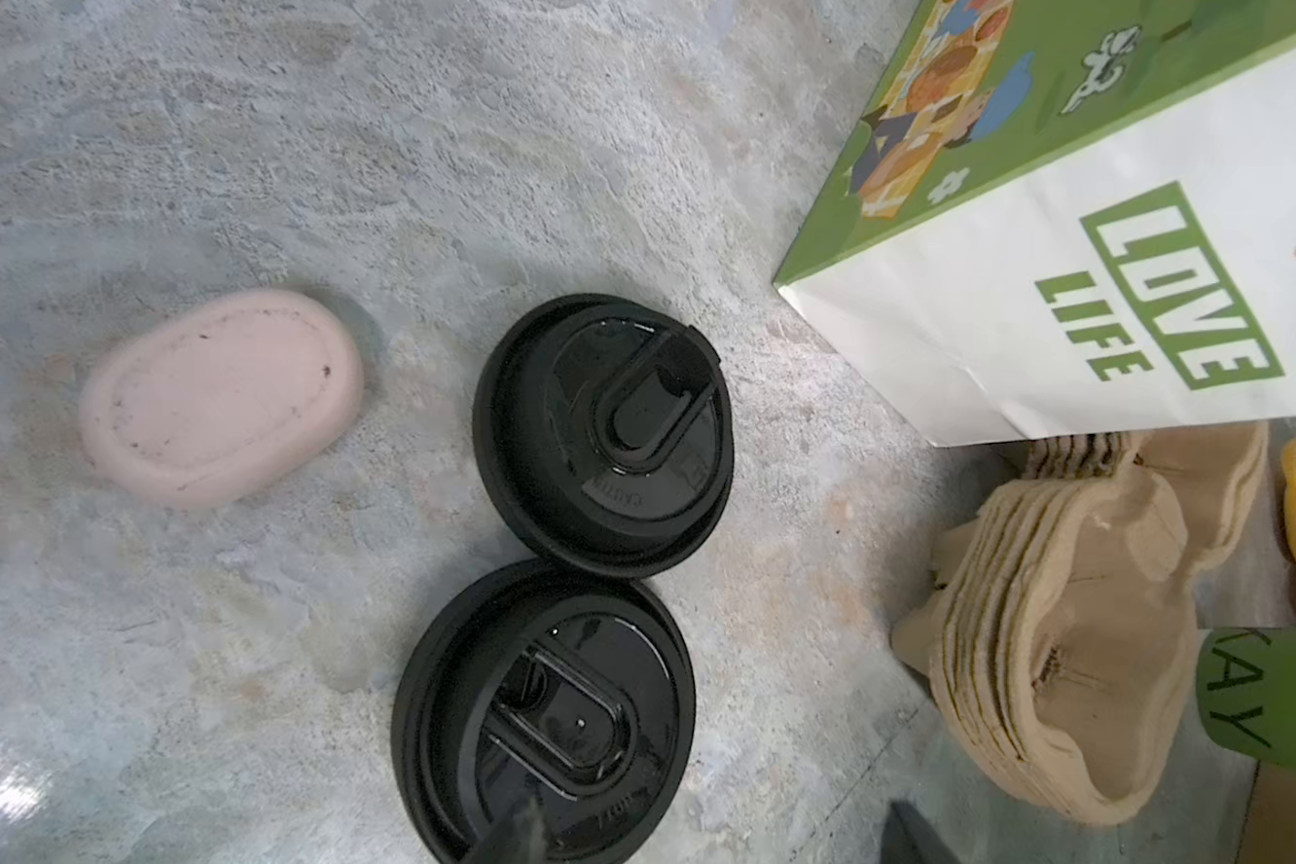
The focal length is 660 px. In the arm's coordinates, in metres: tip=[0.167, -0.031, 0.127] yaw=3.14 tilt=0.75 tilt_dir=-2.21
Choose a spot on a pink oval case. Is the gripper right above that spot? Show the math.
Pink oval case: pixel (220, 396)
Going straight down, the gripper lands at: (526, 694)
Error right in the picture ≈ -0.072 m
Error up in the picture ≈ 0.070 m
Picture right, in the arm's axes = (cos(yaw), sin(yaw)) = (cos(3.14), sin(3.14)) = (-1.000, 0.002)
Picture up, in the arm's axes = (-sin(yaw), cos(yaw)) = (-0.002, -1.000)
Move = error right × picture right + error up × picture up = -0.072 × (-1.000, 0.002) + 0.070 × (-0.002, -1.000) = (0.072, -0.070) m
New position = tip + move = (0.167, -0.031) + (0.072, -0.070) = (0.239, -0.101) m
Distance to move = √(0.072² + (-0.070)²) = 0.100 m
Lined up (within 0.02 m)? 0.100 ≥ 0.02, so no
